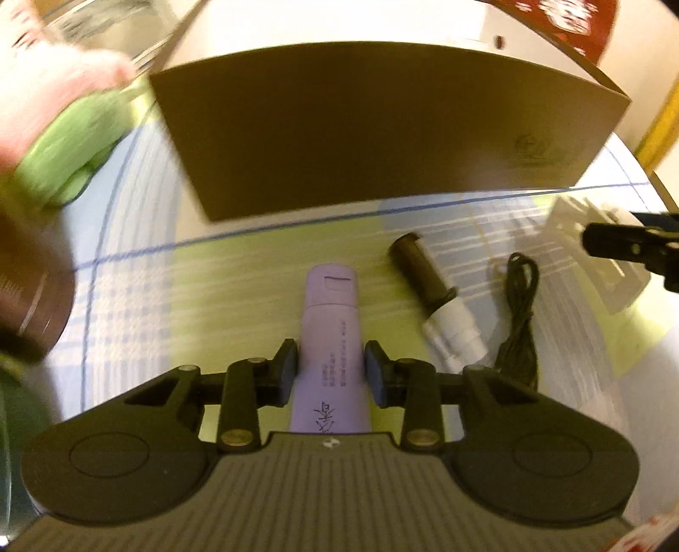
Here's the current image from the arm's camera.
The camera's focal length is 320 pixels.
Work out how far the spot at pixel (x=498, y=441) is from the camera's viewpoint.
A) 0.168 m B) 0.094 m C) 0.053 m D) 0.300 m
C) 0.053 m

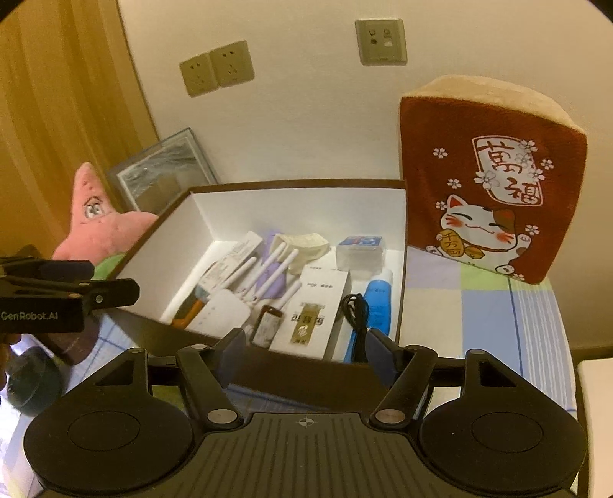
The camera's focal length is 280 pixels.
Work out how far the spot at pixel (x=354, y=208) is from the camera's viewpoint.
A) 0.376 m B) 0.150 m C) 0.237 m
A) 0.376 m

